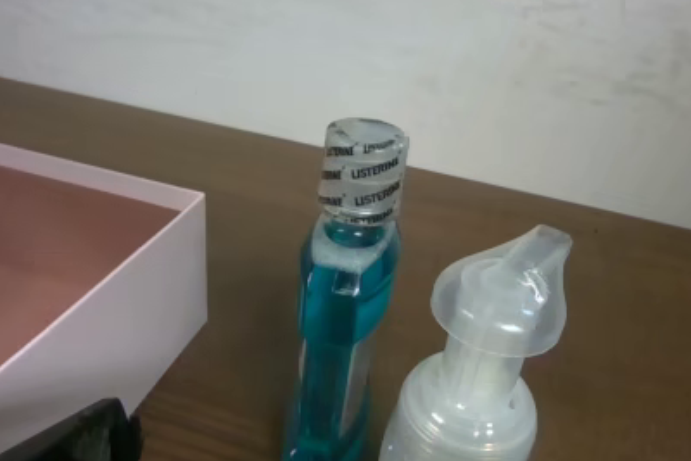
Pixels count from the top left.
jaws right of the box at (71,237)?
yes
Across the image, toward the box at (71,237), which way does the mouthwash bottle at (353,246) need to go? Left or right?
left
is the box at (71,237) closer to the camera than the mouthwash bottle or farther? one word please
farther
